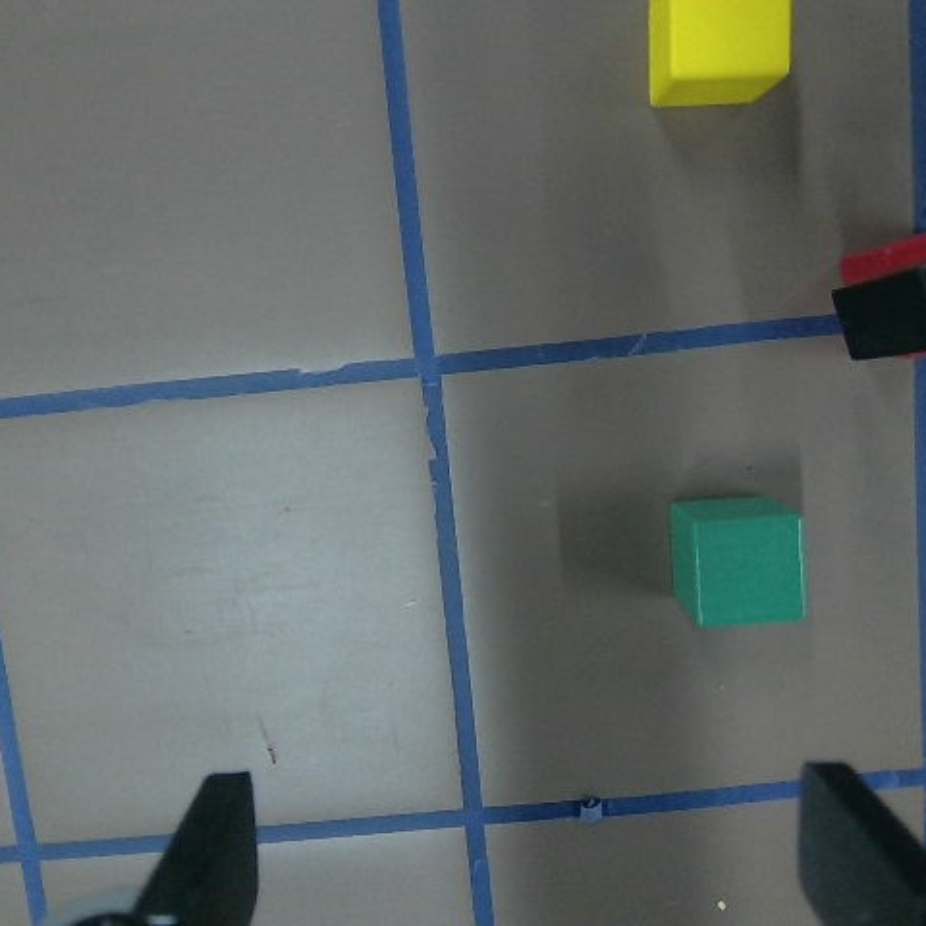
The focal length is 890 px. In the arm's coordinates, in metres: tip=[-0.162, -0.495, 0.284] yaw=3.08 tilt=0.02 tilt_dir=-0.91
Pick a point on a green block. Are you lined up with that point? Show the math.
Green block: pixel (739, 554)
Spot straight below the gripper: (486, 522)
Gap right in the picture ≈ 0.112 m
Gap up in the picture ≈ -0.009 m
Picture right, in the arm's axes = (cos(yaw), sin(yaw)) = (cos(3.08), sin(3.08)) = (-0.998, 0.062)
Picture up, in the arm's axes = (-sin(yaw), cos(yaw)) = (-0.062, -0.998)
Move = gap right × picture right + gap up × picture up = 0.112 × (-0.998, 0.062) + (-0.009) × (-0.062, -0.998) = (-0.111, 0.016) m
Target = tip + move = (-0.162, -0.495) + (-0.111, 0.016) = (-0.273, -0.479) m
Length of the move = √((-0.111)² + 0.016²) = 0.112 m
Lined up (within 0.02 m)? 0.112 ≥ 0.02, so no
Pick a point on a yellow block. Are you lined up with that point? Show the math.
Yellow block: pixel (718, 49)
Spot straight below the gripper: (486, 522)
Gap right in the picture ≈ 0.099 m
Gap up in the picture ≈ 0.205 m
Picture right, in the arm's axes = (cos(yaw), sin(yaw)) = (cos(3.08), sin(3.08)) = (-0.998, 0.062)
Picture up, in the arm's axes = (-sin(yaw), cos(yaw)) = (-0.062, -0.998)
Move = gap right × picture right + gap up × picture up = 0.099 × (-0.998, 0.062) + 0.205 × (-0.062, -0.998) = (-0.112, -0.198) m
Target = tip + move = (-0.162, -0.495) + (-0.112, -0.198) = (-0.274, -0.693) m
Length of the move = √((-0.112)² + (-0.198)²) = 0.227 m
Lined up (within 0.02 m)? 0.227 ≥ 0.02, so no
